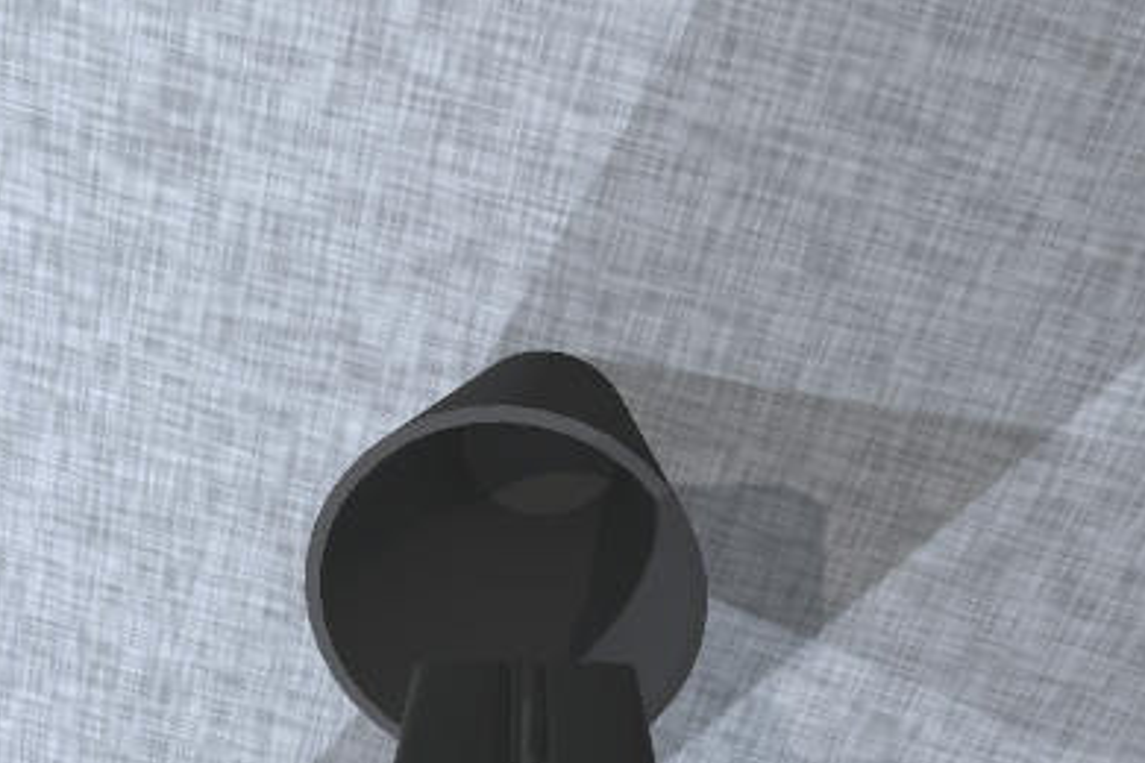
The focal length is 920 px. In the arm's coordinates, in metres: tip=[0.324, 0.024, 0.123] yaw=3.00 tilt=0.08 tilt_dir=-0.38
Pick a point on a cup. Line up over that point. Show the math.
Cup: pixel (506, 544)
Spot straight below the gripper: (576, 389)
Offset right in the image ≈ -0.020 m
Offset up in the image ≈ -0.050 m
Image right, in the arm's axes = (cos(yaw), sin(yaw)) = (cos(3.00), sin(3.00)) = (-0.990, 0.141)
Image up, in the arm's axes = (-sin(yaw), cos(yaw)) = (-0.141, -0.990)
Move = offset right · image right + offset up · image up = -0.020 · (-0.990, 0.141) + (-0.050) · (-0.141, -0.990) = (0.027, 0.047) m
New position = tip + move = (0.324, 0.024) + (0.027, 0.047) = (0.351, 0.071) m
Length of the move = √(0.027² + 0.047²) = 0.054 m
Lined up before the move (within 0.02 m)? 0.054 ≥ 0.02, so no
